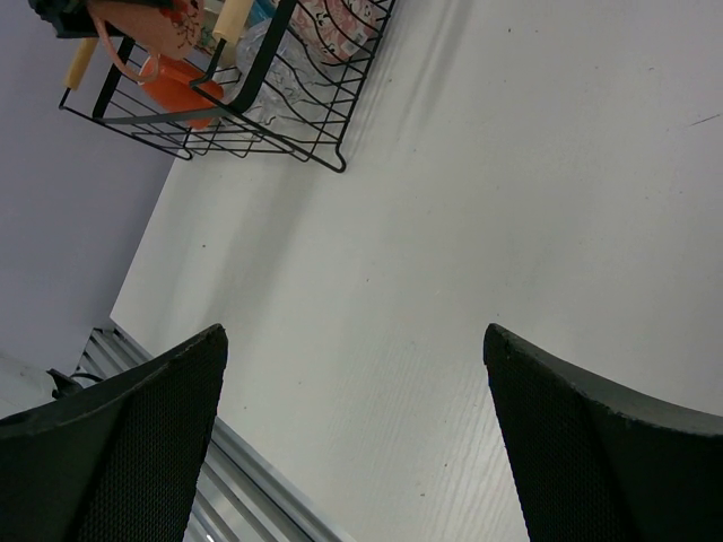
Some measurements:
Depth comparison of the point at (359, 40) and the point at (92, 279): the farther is the point at (92, 279).
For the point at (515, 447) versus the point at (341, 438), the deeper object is the point at (341, 438).
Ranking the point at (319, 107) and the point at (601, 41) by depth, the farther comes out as the point at (319, 107).
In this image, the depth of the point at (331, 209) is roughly 491 millimetres.
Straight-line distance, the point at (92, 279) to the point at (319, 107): 533 millimetres.
